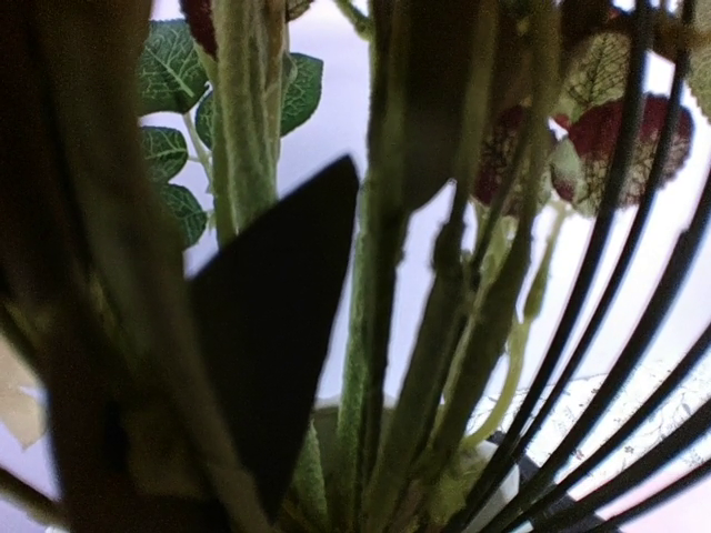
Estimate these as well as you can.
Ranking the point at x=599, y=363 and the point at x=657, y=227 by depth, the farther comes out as the point at x=599, y=363.
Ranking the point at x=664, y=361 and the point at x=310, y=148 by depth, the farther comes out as the point at x=664, y=361.
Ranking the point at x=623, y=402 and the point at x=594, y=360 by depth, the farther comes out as the point at x=594, y=360.
